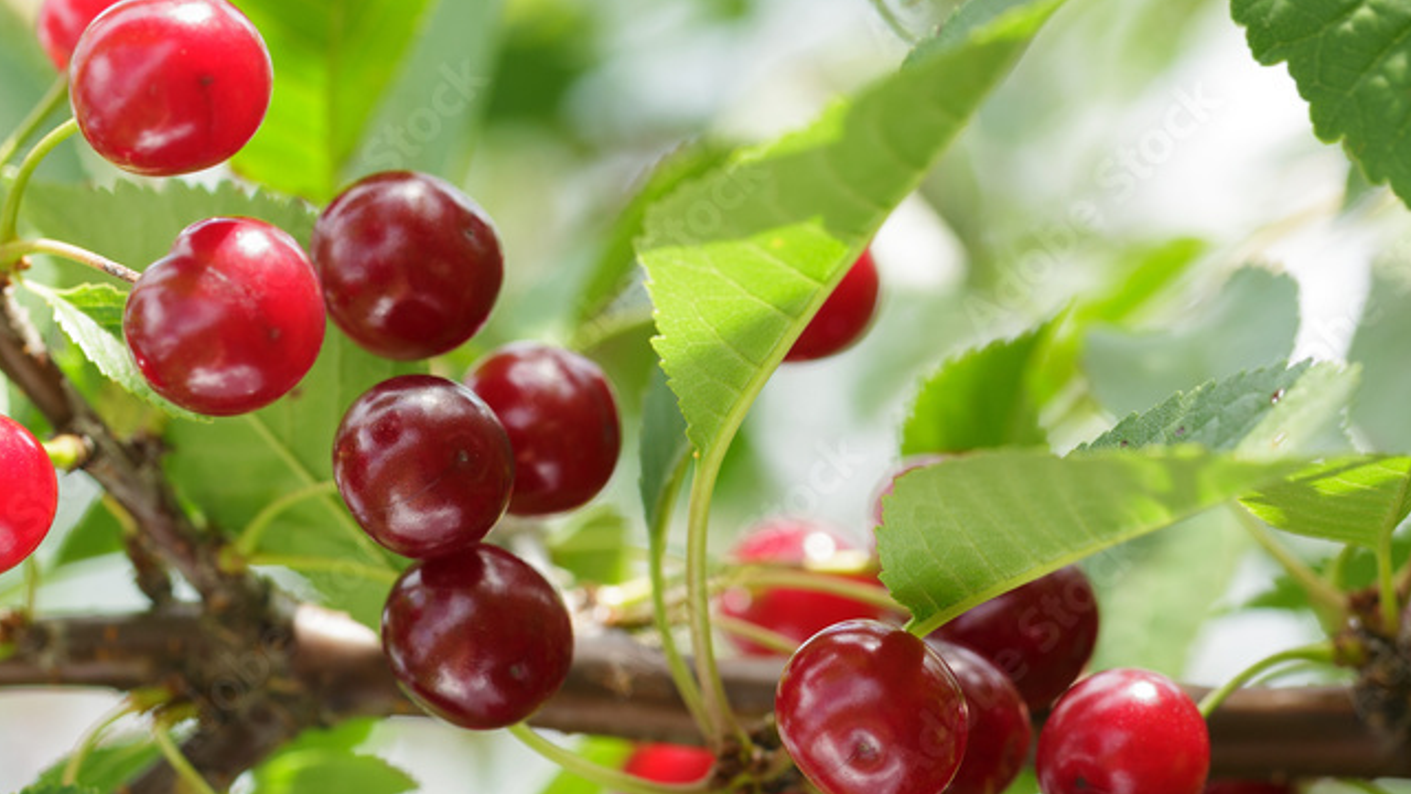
Give me the width of the dark red cherry located at (x=477, y=638), please. [m] No need to be exact.
0.02 m
